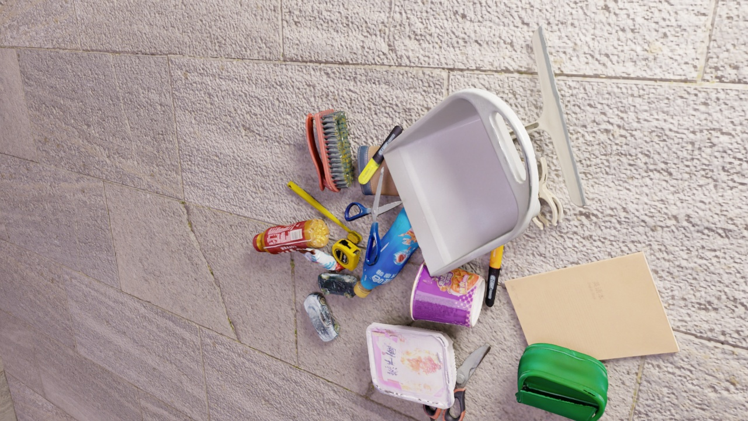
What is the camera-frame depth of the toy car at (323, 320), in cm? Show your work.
Opposite edges: (310, 293), (333, 339)
Real size across the line of sight ≈ 10.6 cm
Apparent size = sqrt((333 - 310)^2 + (339 - 293)^2) = 51 px
Focal length ≈ 540 px
Depth = focal length * real size / apparent size = 540 * 10.6 / 51 = 112.2 cm
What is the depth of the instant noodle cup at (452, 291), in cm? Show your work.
Opposite edges: (411, 290), (483, 300)
Real size across the line of sight ≈ 11.8 cm
Apparent size = sqrt((483 - 411)^2 + (300 - 290)^2) = 73 px
Depth = focal length * real size / apparent size = 540 * 11.8 / 73 = 87.3 cm
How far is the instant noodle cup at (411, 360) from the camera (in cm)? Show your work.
Opposite edges: (369, 367), (456, 367)
Real size across the line of sight ≈ 15.6 cm
Apparent size = 456 - 369 = 87 px
Depth = focal length * real size / apparent size = 540 * 15.6 / 87 = 96.8 cm
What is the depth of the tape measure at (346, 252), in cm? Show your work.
Opposite edges: (333, 244), (358, 263)
Real size across the line of sight ≈ 5.9 cm
Apparent size = sqrt((358 - 333)^2 + (263 - 244)^2) = 31 px
Depth = focal length * real size / apparent size = 540 * 5.9 / 31 = 102.8 cm
